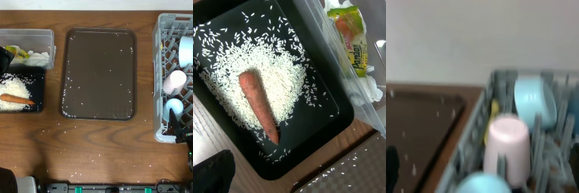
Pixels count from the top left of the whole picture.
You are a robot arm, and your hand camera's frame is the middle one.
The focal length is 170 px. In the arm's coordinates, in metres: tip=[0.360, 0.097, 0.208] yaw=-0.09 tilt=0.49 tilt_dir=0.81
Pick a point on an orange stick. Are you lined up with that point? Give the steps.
Orange stick: at (259, 104)
Spot straight below the gripper: (270, 107)
Gap right in the picture ≈ -0.020 m
Gap up in the picture ≈ 0.007 m
Picture right, in the arm's axes = (cos(yaw), sin(yaw)) = (cos(-0.09), sin(-0.09)) = (0.996, -0.090)
Picture up, in the arm's axes = (-sin(yaw), cos(yaw)) = (0.090, 0.996)
Move = gap right × picture right + gap up × picture up = -0.020 × (0.996, -0.090) + 0.007 × (0.090, 0.996) = (-0.019, 0.009) m
New position = tip + move = (0.360, 0.097) + (-0.019, 0.009) = (0.341, 0.106) m
Length of the move = √((-0.019)² + 0.009²) = 0.021 m
Lined up (within 0.02 m)? 0.021 ≥ 0.02, so no
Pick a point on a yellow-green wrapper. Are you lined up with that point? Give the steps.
Yellow-green wrapper: at (356, 43)
Spot straight below the gripper: (270, 107)
Gap right in the picture ≈ 0.136 m
Gap up in the picture ≈ 0.107 m
Picture right, in the arm's axes = (cos(yaw), sin(yaw)) = (cos(-0.09), sin(-0.09)) = (0.996, -0.090)
Picture up, in the arm's axes = (-sin(yaw), cos(yaw)) = (0.090, 0.996)
Move = gap right × picture right + gap up × picture up = 0.136 × (0.996, -0.090) + 0.107 × (0.090, 0.996) = (0.145, 0.094) m
New position = tip + move = (0.360, 0.097) + (0.145, 0.094) = (0.505, 0.191) m
Length of the move = √(0.145² + 0.094²) = 0.173 m
Lined up (within 0.02 m)? 0.173 ≥ 0.02, so no
